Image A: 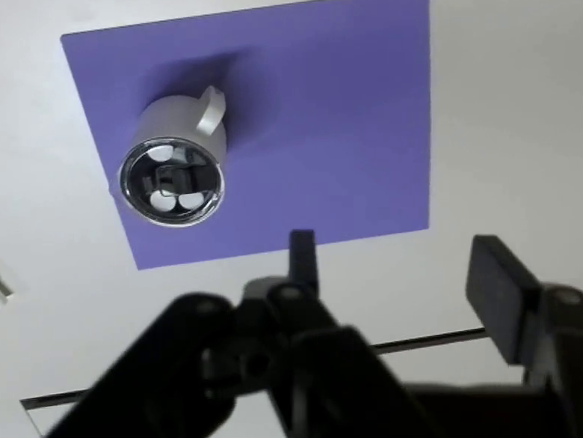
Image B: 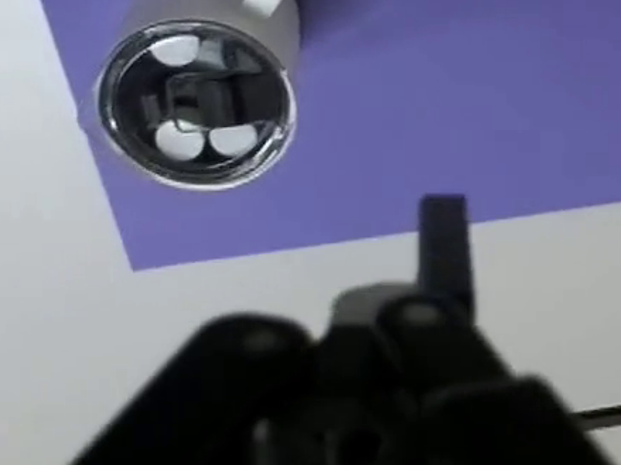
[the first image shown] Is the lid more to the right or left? left
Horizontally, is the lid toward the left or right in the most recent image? left
